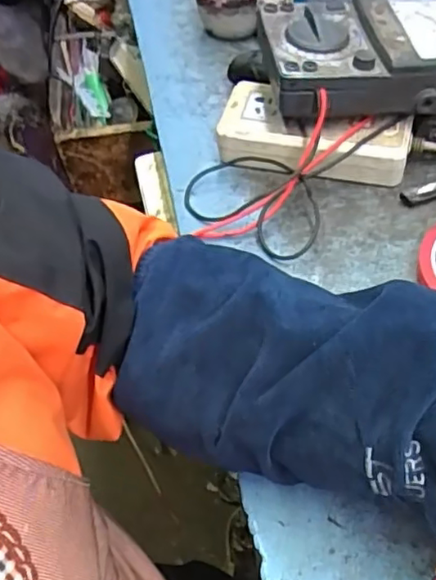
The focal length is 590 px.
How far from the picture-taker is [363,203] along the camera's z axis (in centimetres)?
46.8

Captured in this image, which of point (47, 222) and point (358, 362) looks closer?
point (358, 362)

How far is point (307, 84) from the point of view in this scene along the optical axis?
0.442 meters

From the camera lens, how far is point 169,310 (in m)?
0.304

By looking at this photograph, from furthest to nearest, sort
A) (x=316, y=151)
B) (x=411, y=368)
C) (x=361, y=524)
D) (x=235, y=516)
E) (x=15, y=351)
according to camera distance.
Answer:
1. (x=235, y=516)
2. (x=316, y=151)
3. (x=361, y=524)
4. (x=15, y=351)
5. (x=411, y=368)

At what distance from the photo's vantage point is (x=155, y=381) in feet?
0.989

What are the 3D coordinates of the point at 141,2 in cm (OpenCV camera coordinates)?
(-7.4, -29.7, 70.1)

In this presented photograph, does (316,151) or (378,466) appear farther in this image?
(316,151)

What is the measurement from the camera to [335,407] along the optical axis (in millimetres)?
247

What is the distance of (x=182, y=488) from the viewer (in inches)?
46.20

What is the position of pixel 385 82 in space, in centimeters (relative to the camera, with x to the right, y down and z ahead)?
(12.2, -14.5, 44.0)

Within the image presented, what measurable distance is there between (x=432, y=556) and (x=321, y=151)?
1.005 ft

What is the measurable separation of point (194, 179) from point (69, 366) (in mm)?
239

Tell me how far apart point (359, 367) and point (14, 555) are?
0.491ft

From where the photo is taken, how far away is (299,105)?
44.6cm

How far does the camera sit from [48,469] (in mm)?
259

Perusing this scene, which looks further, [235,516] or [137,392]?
[235,516]

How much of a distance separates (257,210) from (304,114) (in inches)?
3.06

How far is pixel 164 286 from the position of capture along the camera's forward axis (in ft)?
1.028

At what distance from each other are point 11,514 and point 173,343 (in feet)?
0.356

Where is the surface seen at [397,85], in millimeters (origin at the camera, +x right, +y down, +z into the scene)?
(131, -145, 441)

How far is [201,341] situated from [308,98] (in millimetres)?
234

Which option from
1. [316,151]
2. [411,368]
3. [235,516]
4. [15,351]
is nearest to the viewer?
[411,368]
